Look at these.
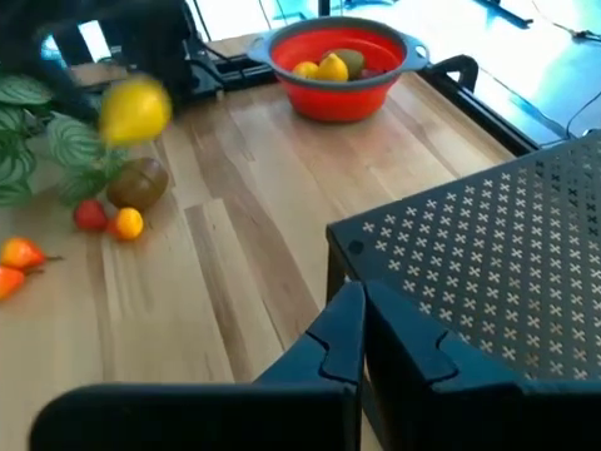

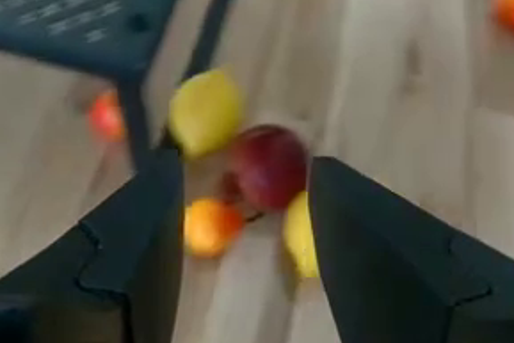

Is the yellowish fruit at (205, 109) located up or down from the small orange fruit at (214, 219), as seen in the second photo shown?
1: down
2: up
2
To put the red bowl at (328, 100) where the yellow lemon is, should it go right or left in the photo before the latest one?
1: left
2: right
1
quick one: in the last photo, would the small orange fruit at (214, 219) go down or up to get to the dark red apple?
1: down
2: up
2
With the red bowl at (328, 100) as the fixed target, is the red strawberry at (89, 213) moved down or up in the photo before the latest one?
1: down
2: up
2
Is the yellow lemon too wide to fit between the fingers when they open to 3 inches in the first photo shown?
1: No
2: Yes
1
